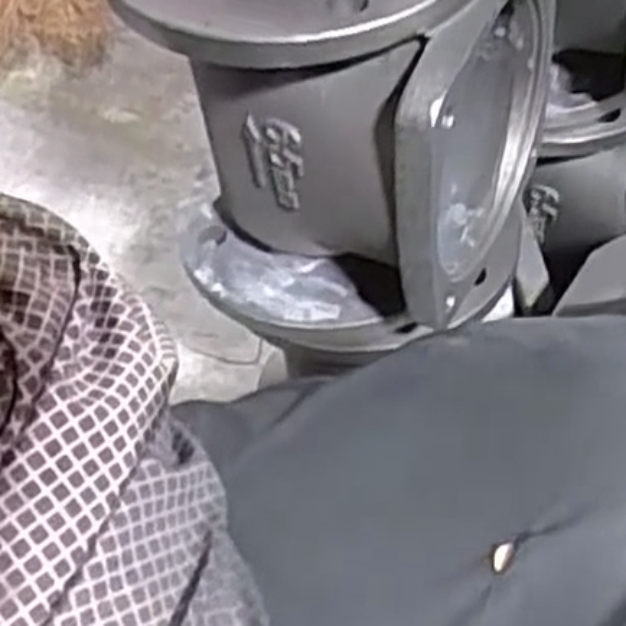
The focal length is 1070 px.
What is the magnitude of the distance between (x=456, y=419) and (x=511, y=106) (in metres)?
0.320

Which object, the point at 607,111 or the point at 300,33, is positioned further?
the point at 607,111

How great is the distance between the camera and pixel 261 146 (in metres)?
0.489

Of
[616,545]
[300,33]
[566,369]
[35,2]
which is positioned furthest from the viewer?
[35,2]

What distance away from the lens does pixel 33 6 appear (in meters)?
1.061

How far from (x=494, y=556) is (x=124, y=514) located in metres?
0.077

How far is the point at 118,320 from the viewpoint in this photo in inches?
8.70

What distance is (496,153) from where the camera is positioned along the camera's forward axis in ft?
1.774

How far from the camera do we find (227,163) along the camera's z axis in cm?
52.8

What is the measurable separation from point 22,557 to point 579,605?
0.359 ft

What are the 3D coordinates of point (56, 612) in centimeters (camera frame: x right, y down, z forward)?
(-4.5, 5.3, 19.3)

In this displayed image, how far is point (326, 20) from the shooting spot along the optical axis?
40.8 cm

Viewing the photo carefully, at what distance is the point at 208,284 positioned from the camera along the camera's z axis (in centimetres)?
57.7

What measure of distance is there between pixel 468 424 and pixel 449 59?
21.1cm

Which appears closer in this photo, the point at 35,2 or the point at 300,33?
the point at 300,33

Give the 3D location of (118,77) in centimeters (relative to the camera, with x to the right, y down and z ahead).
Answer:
(-18.5, -22.5, 101.6)

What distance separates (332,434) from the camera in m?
0.259

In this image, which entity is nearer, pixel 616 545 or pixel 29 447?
pixel 29 447

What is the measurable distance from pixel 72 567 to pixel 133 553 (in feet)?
0.045

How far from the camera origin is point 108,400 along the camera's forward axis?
0.207 m

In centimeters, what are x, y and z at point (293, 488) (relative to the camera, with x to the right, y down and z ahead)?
(-0.5, 4.1, 25.3)

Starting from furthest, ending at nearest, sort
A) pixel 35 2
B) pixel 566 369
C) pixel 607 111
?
pixel 35 2, pixel 607 111, pixel 566 369
